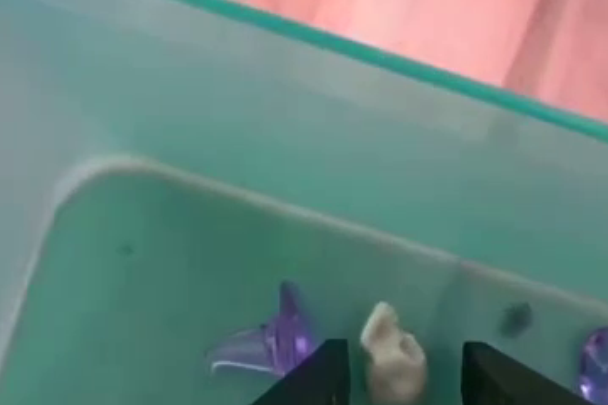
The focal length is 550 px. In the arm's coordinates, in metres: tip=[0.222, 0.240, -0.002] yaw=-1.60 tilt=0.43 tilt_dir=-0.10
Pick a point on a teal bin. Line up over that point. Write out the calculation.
Teal bin: at (112, 151)
Where the gripper would land: (407, 364)
Gap right in the picture: about -0.059 m
Gap up in the picture: about 0.043 m
Picture right, in the arm's axes = (cos(yaw), sin(yaw)) = (cos(-1.60), sin(-1.60)) = (-0.029, -1.000)
Picture up, in the arm's axes = (-sin(yaw), cos(yaw)) = (1.000, -0.029)
Move = gap right * picture right + gap up * picture up = -0.059 * (-0.029, -1.000) + 0.043 * (1.000, -0.029) = (0.045, 0.058) m
Target = tip + move = (0.222, 0.240) + (0.045, 0.058) = (0.267, 0.298) m
Length of the move = sqrt(0.045^2 + 0.058^2) = 0.073 m
Lined up to begin with (within 0.02 m)? 0.073 >= 0.02, so no
